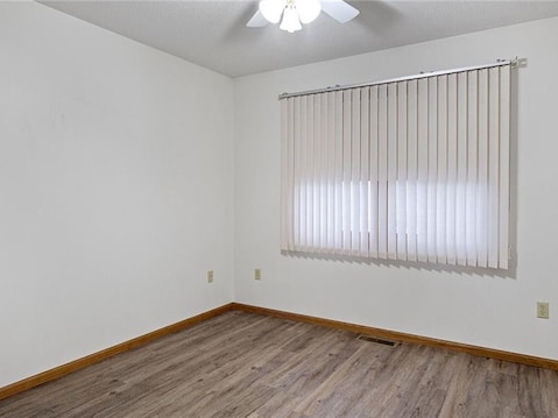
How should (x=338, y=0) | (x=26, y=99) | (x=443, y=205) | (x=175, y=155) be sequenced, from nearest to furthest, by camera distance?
(x=338, y=0), (x=26, y=99), (x=443, y=205), (x=175, y=155)

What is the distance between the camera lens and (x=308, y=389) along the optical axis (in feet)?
8.08

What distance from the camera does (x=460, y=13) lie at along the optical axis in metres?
2.58

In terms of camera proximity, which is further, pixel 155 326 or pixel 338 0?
pixel 155 326

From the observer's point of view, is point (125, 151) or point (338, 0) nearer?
point (338, 0)

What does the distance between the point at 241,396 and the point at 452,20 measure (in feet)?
9.16

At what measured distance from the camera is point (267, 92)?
3923 millimetres

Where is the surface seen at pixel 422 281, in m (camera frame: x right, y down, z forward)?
(1.14, 0.57, 3.15)

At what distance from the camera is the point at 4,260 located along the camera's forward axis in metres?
2.38

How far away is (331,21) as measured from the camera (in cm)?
274

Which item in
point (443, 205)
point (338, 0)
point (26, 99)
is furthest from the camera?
point (443, 205)

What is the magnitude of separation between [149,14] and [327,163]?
5.85ft

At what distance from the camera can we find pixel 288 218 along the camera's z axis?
380cm

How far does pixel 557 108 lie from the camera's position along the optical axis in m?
2.63

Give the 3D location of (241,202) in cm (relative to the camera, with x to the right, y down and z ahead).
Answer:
(-38, -7, 413)

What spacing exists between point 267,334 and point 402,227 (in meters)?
1.45

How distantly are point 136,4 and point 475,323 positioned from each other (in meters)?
3.20

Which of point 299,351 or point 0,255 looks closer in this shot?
point 0,255

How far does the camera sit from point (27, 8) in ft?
8.10

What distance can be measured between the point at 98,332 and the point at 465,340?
272 centimetres

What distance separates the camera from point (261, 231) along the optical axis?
4.01 m

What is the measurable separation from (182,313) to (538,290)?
284 centimetres

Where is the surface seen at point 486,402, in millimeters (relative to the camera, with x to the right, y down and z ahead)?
(1195, 1113, 2273)
